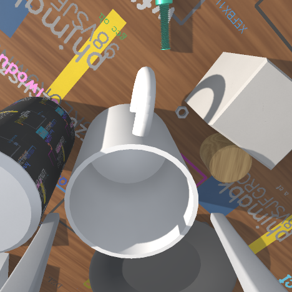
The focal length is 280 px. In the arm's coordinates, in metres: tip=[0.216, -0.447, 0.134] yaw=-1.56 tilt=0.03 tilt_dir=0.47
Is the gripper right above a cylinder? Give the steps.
Cylinder: pixel (224, 158)
Spot straight below the gripper: (129, 147)
Error right in the image ≈ 0.075 m
Error up in the image ≈ 0.001 m
Image right, in the arm's axes = (cos(yaw), sin(yaw)) = (cos(-1.56), sin(-1.56)) = (0.011, -1.000)
Image up, in the arm's axes = (-sin(yaw), cos(yaw)) = (1.000, 0.011)
Move = error right · image right + error up · image up = 0.075 · (0.011, -1.000) + 0.001 · (1.000, 0.011) = (0.002, -0.075) m
Target = tip + move = (0.216, -0.447) + (0.002, -0.075) = (0.218, -0.522) m
Length of the move = √(0.002² + (-0.075)²) = 0.075 m
Lined up (within 0.02 m)? 0.075 ≥ 0.02, so no
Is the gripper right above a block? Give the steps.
Block: pixel (254, 106)
Spot straight below the gripper: (129, 147)
Error right in the image ≈ 0.072 m
Error up in the image ≈ 0.053 m
Image right, in the arm's axes = (cos(yaw), sin(yaw)) = (cos(-1.56), sin(-1.56)) = (0.011, -1.000)
Image up, in the arm's axes = (-sin(yaw), cos(yaw)) = (1.000, 0.011)
Move = error right · image right + error up · image up = 0.072 · (0.011, -1.000) + 0.053 · (1.000, 0.011) = (0.054, -0.071) m
Target = tip + move = (0.216, -0.447) + (0.054, -0.071) = (0.270, -0.518) m
Length of the move = √(0.054² + (-0.071)²) = 0.089 m
Lined up (within 0.02 m)? 0.089 ≥ 0.02, so no
